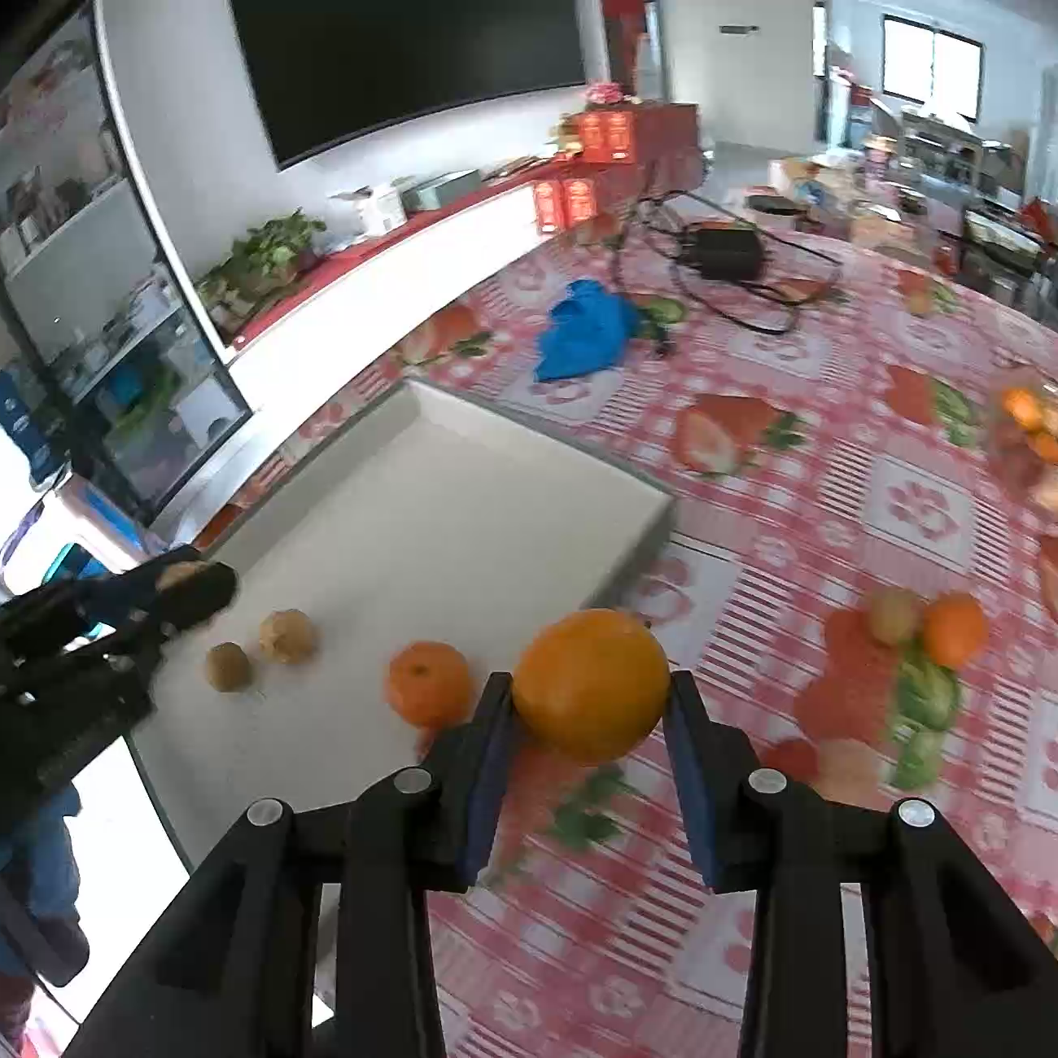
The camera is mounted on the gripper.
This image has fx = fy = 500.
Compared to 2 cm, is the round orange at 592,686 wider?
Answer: yep
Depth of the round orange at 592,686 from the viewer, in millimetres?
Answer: Close to 100 mm.
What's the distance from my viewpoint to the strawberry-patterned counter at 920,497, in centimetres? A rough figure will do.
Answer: The depth is 26 cm.
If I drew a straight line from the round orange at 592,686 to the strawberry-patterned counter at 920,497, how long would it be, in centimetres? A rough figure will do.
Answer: About 26 cm apart.
